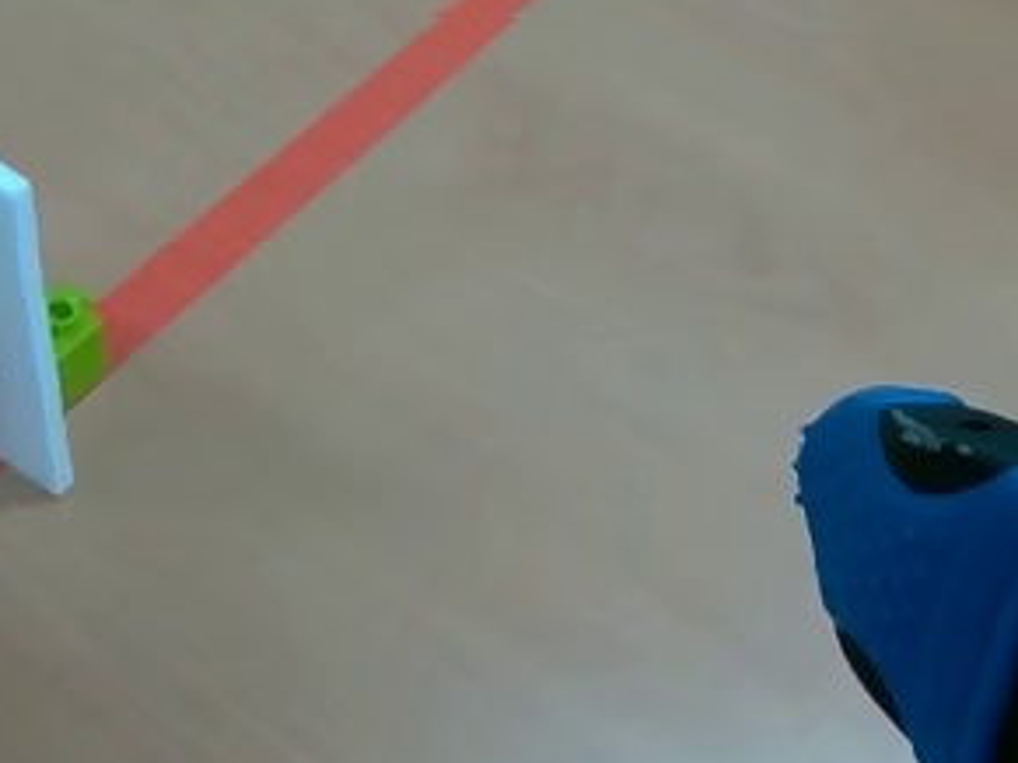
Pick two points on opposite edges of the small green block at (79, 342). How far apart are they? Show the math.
True size ≈ 2.7 cm
Edge pixels: (70, 289), (87, 389)
Size in the image = √((87 - 70)² + (389 - 289)²) = 101 px
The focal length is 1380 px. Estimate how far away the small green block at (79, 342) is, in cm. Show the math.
Distance from the camera = focal length · true size / size in the image = 1380 · 2.7 / 101 = 36.9 cm
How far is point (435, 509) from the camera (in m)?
0.34
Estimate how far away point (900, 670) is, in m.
0.10
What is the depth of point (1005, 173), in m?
0.43
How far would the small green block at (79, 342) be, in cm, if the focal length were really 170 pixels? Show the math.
Distance from the camera = focal length · true size / size in the image = 170 · 2.7 / 101 = 4.5 cm
